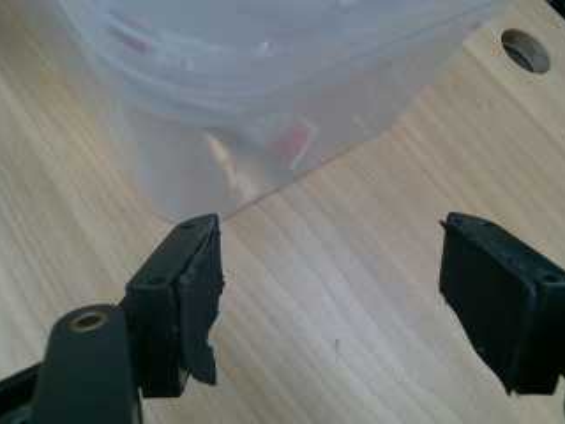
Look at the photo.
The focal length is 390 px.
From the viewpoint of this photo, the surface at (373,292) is 19.2 cm away.
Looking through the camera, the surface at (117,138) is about 16.6 cm away.
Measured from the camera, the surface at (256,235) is 19.0 cm away.
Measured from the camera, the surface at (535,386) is 7.0 cm away.
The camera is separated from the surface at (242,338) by 16.8 cm.
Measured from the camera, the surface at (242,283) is 17.8 cm away.
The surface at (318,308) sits 18.2 cm from the camera.
